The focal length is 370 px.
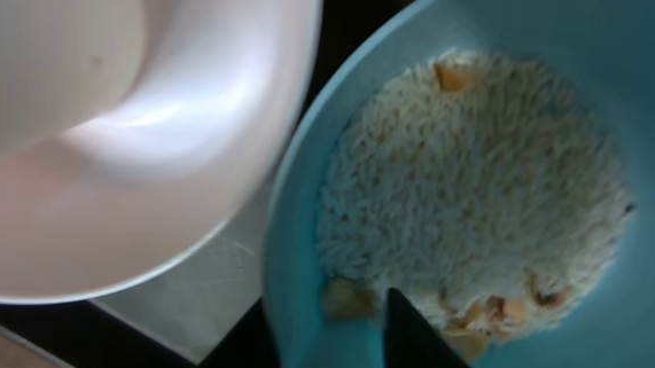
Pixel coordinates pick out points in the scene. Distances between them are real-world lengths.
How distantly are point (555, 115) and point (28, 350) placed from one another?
196mm

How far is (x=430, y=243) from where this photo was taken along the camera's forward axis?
109 millimetres

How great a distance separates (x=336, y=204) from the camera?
0.346ft

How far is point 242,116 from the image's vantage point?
0.344 ft

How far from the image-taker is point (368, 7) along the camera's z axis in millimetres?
103

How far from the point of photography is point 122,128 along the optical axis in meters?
0.11

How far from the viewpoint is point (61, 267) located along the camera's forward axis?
81 mm

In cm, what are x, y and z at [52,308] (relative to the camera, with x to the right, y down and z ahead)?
(-9.6, 4.4, 12.8)

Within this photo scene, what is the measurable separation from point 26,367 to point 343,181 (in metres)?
0.14

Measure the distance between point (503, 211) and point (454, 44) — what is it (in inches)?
1.95

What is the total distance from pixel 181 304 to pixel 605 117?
0.15 meters

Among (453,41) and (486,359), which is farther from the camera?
(486,359)

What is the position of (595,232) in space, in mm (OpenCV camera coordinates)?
(83, 15, 114)

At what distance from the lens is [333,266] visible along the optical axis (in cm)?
10.8

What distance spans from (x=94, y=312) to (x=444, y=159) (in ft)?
0.43

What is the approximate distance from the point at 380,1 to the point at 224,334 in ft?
0.40

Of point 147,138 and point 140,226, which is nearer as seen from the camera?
point 140,226

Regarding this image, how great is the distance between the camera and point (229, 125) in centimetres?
10.6

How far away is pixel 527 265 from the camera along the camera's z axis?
4.47 inches

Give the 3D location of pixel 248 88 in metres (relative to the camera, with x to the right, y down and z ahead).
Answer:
(-0.022, -0.027, 0.104)
